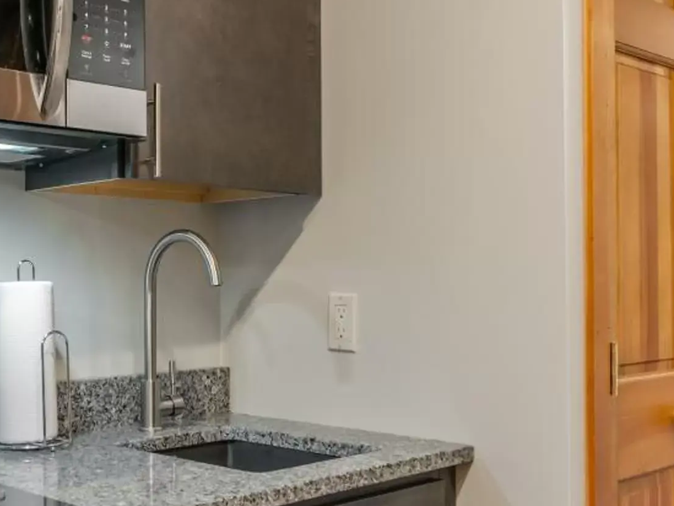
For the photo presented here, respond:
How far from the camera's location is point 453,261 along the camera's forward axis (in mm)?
1916

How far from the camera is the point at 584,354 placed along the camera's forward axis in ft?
5.84

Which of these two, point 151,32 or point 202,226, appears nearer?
point 151,32

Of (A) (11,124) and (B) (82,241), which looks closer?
(A) (11,124)

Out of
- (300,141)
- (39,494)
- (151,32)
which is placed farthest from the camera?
(300,141)

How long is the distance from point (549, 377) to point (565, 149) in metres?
0.39

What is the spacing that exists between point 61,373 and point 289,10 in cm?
86

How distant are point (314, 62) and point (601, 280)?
2.42ft

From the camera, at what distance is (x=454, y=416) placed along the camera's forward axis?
1.91 metres

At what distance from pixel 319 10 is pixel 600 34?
592mm

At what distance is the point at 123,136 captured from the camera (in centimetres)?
171

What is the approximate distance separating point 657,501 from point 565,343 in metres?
0.48

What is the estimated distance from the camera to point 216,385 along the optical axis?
229cm

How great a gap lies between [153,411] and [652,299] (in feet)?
3.37

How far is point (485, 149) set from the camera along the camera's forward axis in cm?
188

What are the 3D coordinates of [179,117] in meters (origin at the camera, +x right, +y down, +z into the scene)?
(-0.28, -0.24, 1.80)

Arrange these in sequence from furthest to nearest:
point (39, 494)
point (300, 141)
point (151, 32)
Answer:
1. point (300, 141)
2. point (151, 32)
3. point (39, 494)

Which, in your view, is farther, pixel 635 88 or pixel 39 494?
pixel 635 88

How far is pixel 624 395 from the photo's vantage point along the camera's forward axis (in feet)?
6.20

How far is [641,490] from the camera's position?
1.96m

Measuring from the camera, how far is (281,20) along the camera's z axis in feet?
6.68

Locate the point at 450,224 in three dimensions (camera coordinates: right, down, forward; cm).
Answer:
(21, -5, 193)

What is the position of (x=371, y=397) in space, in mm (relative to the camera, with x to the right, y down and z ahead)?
(65, 291, 2035)
